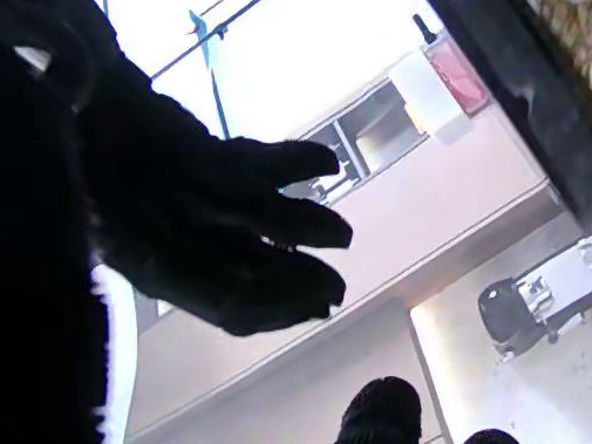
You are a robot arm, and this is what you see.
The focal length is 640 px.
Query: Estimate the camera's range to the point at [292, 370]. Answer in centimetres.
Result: 105.4 cm
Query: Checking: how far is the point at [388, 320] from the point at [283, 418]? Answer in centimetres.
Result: 22.9 cm
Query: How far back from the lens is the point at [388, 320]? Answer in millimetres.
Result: 972 mm
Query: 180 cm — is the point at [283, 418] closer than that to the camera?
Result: yes
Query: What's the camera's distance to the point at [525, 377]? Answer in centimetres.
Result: 74.3 cm
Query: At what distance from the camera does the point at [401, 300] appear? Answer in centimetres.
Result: 95.6 cm
